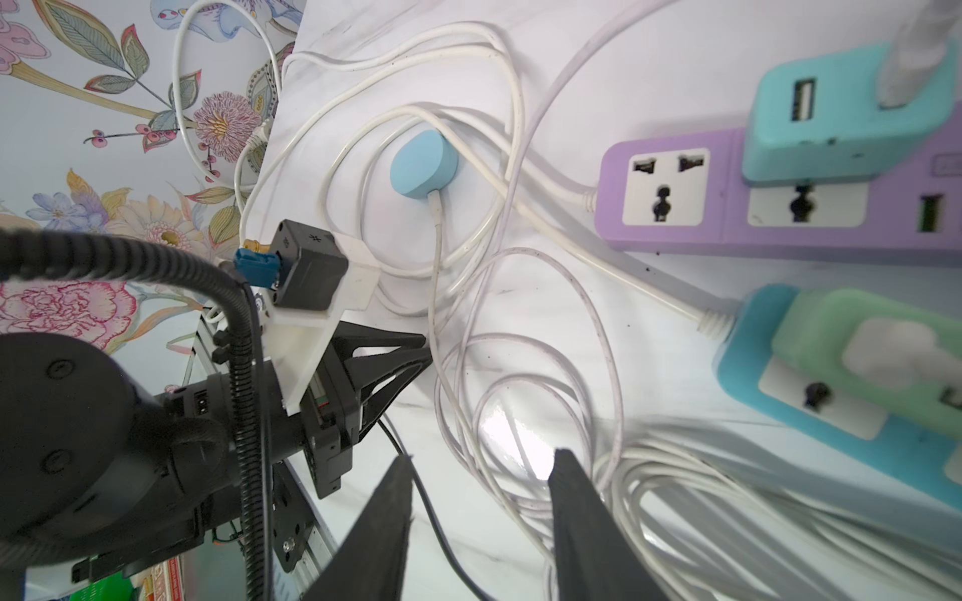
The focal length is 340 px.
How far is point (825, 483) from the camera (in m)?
0.143
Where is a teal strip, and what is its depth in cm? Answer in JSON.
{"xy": [832, 405], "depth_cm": 12.3}
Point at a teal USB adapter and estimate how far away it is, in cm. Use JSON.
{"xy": [844, 119], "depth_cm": 9.7}
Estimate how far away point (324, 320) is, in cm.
15.9
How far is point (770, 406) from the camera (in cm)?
13.6
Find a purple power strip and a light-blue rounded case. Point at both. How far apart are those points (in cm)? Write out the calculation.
Purple power strip: at (728, 208), depth ≈ 14.6 cm
Light-blue rounded case: at (424, 163), depth ≈ 27.0 cm
Gap in the image plane ≈ 16.1 cm
Depth gap = 27.0 - 14.6 = 12.4 cm
Distance = sqrt(gap in the image plane^2 + depth gap^2) = sqrt(16.1^2 + 12.4^2) = 20.3 cm
